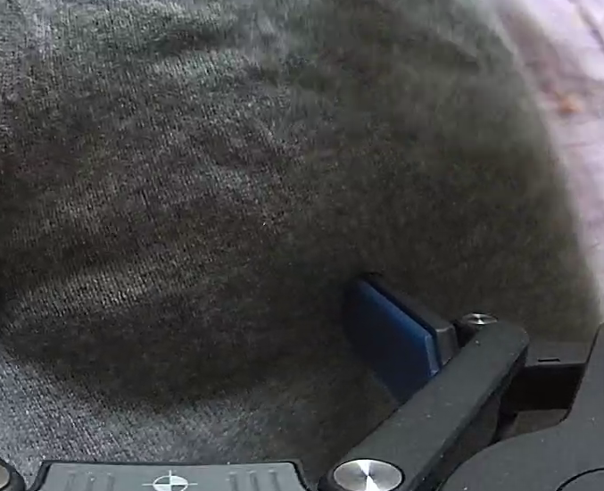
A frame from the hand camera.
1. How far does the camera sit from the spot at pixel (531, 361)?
About 9.6 centimetres
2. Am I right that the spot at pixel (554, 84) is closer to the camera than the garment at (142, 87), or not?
No
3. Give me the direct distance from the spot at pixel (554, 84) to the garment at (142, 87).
About 18.9 centimetres
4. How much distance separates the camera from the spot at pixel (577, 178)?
About 24.5 centimetres
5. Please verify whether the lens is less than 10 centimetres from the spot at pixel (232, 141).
No
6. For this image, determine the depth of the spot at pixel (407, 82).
About 17.0 centimetres
